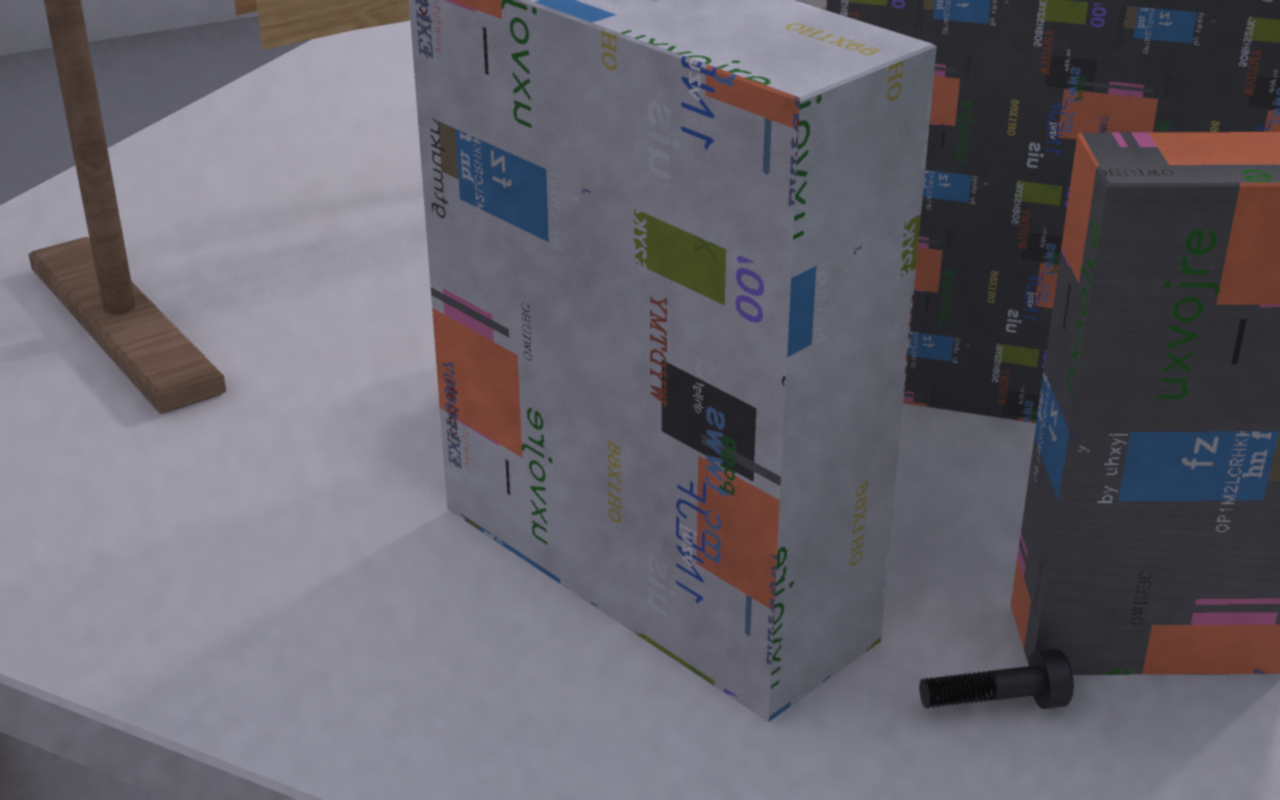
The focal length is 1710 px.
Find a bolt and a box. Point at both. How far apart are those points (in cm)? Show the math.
Bolt: at (1007, 683), depth ≈ 55.4 cm
Box: at (679, 311), depth ≈ 51.1 cm
Gap in the image plane ≈ 16.0 cm
Depth gap = 55.4 - 51.1 = 4.3 cm
Distance = √(gap in the image plane² + depth gap²) = √(16.0² + 4.3²) = 16.6 cm
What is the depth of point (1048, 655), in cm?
55.6
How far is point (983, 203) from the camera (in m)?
0.666
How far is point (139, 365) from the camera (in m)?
0.728
